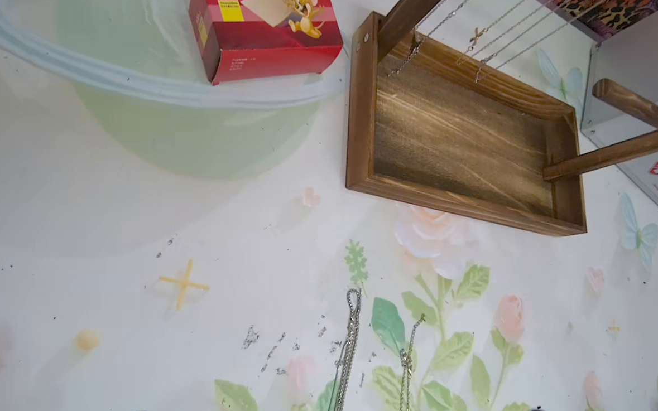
Measured in 3D, the distance from pixel (635, 319) to pixel (33, 103) is 699mm.
Pixel (253, 13) is at a depth of 282mm.
The direct distance between pixel (253, 13) and pixel (235, 59) works out to 34mm.
The distance from the camera to pixel (235, 59) is 280mm.
From the lens, pixel (33, 103) is about 250mm away.
In this image, the depth of pixel (29, 361) is roughly 221mm.
